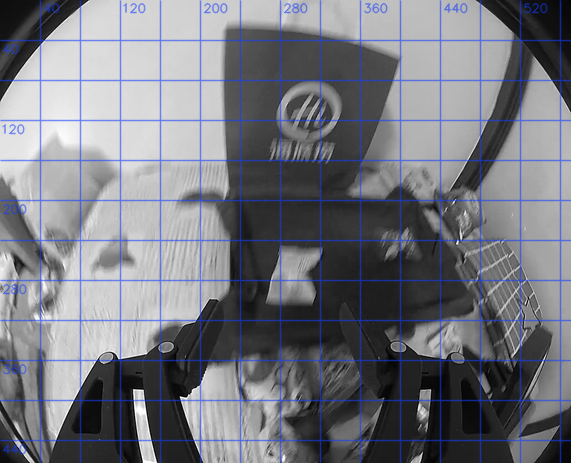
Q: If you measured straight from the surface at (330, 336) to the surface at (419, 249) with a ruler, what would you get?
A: About 23.8 centimeters, straight-line.
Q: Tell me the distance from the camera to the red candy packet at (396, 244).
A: Depth: 29.5 centimeters.
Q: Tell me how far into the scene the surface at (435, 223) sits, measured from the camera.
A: Its depth is about 38.3 centimeters.
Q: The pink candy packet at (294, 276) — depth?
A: Approximately 24.1 centimeters.
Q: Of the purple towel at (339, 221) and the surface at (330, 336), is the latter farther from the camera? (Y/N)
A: N.
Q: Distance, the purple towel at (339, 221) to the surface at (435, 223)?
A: They're about 24.4 centimeters apart.
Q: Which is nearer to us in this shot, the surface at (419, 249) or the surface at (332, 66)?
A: The surface at (332, 66) is the nearer one.
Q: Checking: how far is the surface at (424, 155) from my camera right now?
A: Its depth is about 45.4 centimeters.
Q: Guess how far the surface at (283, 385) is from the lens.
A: Estimated at 14.6 centimeters.
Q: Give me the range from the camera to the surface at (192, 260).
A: Close to 26.8 centimeters.
